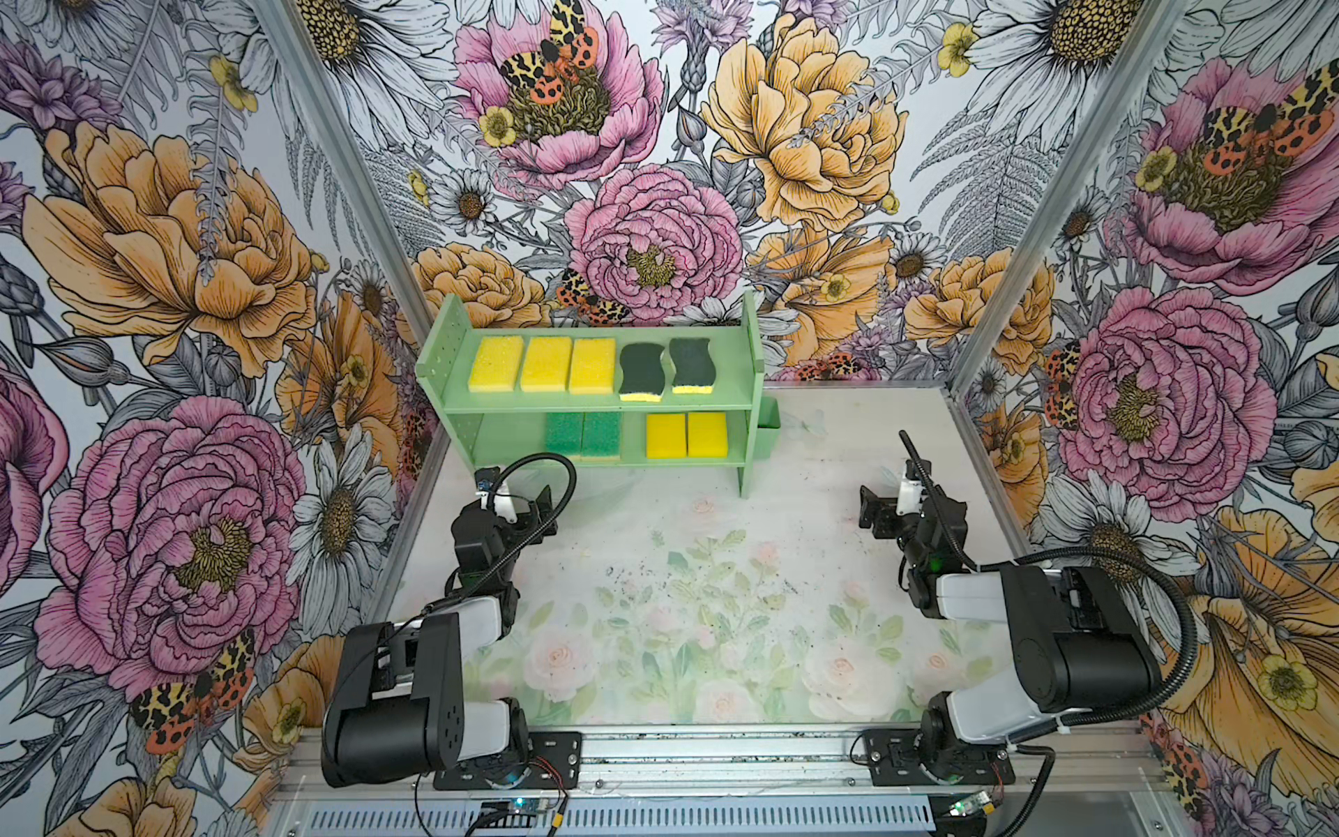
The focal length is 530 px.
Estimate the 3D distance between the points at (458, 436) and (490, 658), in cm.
36.1
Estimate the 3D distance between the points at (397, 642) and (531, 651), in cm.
39.2
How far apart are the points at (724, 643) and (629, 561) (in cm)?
21.9
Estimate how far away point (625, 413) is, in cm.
101.3
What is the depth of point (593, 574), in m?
0.94
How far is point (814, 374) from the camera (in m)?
1.28
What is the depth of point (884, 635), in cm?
87.4
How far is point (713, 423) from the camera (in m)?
0.97
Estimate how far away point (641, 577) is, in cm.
93.5
